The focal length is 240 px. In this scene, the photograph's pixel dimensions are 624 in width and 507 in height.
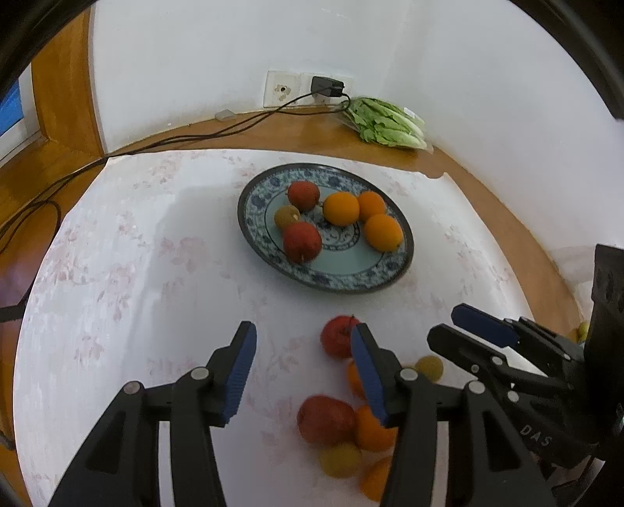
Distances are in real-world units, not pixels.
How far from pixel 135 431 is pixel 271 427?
0.333 feet

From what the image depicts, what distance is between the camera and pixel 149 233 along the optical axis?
0.191m

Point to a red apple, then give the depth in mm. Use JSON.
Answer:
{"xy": [339, 336], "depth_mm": 146}

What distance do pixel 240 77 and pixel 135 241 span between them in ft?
1.235

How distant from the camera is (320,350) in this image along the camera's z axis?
16.4 cm

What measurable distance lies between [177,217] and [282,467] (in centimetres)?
22.8

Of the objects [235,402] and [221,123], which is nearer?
[235,402]

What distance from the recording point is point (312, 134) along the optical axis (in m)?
0.389

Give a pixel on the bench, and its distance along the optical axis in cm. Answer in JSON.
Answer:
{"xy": [296, 134], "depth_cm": 37.7}

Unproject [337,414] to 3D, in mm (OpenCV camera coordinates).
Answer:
(20, 82, 114)

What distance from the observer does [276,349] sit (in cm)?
15.8

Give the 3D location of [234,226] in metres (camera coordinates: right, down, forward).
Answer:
(-0.063, -0.037, 0.215)

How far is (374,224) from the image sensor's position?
21.1 cm

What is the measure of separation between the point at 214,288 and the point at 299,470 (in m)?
0.145

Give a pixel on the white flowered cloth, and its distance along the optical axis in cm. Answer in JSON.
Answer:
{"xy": [136, 273], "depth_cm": 16.5}

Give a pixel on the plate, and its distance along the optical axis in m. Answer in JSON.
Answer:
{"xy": [394, 273], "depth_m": 0.201}

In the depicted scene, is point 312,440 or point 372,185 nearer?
point 312,440

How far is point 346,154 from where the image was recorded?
1.191 ft

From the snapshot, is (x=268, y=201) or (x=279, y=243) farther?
(x=268, y=201)

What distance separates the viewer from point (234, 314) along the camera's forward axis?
0.167m

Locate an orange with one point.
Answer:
(355, 377)

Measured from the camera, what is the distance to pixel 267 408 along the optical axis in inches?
5.24
